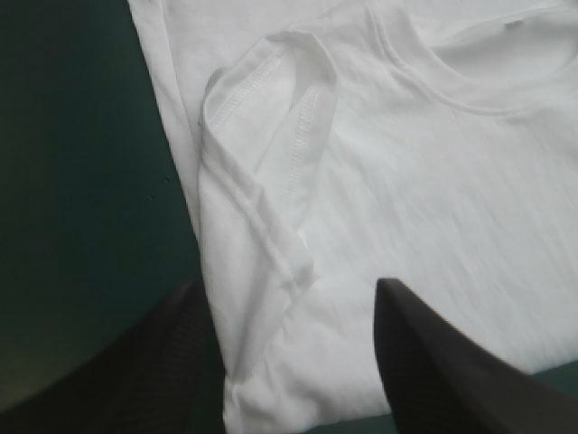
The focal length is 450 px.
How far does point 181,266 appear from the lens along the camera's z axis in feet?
0.837

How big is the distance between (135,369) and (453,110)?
0.284 m

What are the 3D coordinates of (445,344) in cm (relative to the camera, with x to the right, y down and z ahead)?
(3.0, 2.8, 8.4)

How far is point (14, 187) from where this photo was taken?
256 millimetres

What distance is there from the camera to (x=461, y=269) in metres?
0.276

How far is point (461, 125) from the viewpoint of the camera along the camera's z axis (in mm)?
305

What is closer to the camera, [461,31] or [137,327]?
[137,327]

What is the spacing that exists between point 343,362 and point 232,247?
0.268 feet

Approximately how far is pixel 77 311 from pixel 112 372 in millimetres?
188

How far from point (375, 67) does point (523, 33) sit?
0.120 meters

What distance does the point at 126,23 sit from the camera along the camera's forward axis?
0.294 meters

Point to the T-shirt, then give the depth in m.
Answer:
[433, 181], 0.290 m

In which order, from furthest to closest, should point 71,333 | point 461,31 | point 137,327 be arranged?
point 461,31
point 71,333
point 137,327

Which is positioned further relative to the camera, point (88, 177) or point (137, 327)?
point (88, 177)

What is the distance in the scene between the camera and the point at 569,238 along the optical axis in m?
0.291

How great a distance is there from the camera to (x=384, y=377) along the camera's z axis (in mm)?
111

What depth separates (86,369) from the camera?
78mm

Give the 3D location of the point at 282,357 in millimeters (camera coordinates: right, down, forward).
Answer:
(-2, 78, 215)
